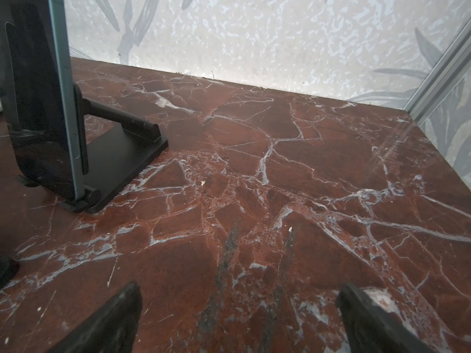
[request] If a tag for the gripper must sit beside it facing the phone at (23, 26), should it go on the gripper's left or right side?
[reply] left
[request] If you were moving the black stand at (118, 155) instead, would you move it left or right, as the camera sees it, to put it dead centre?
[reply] right
